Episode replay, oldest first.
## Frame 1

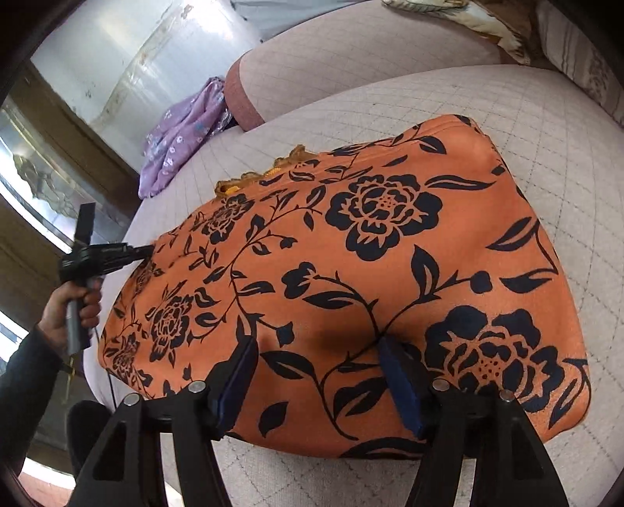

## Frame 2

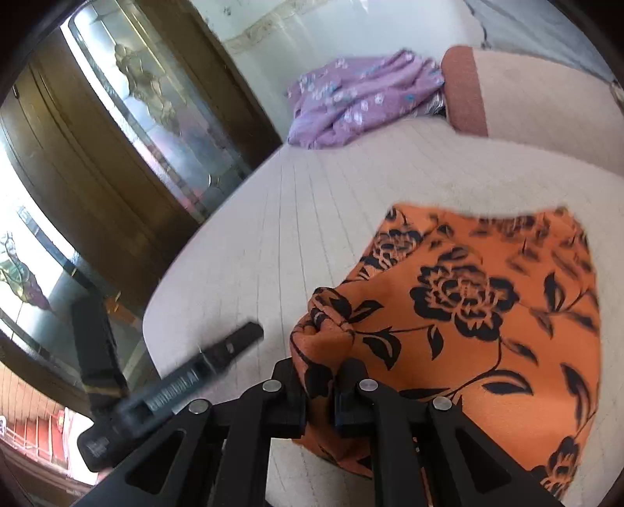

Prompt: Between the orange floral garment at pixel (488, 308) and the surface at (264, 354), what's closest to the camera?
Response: The orange floral garment at pixel (488, 308).

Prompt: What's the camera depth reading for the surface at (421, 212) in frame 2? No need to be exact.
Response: 20 centimetres.

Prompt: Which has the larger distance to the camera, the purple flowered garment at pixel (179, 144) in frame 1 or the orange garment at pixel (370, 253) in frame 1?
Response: The purple flowered garment.

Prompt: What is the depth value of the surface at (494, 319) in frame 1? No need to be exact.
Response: 8 centimetres.

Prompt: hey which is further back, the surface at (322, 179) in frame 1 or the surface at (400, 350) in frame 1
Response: The surface at (322, 179) in frame 1.

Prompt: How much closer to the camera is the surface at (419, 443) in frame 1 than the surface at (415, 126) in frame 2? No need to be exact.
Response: 30 centimetres.

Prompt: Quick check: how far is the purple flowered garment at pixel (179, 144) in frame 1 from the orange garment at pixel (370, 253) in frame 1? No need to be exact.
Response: 60 centimetres.

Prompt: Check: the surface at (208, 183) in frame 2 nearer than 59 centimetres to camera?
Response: No.

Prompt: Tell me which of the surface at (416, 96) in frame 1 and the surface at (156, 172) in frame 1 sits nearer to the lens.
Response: The surface at (416, 96) in frame 1.

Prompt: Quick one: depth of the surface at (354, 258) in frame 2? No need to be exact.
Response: 20 centimetres.

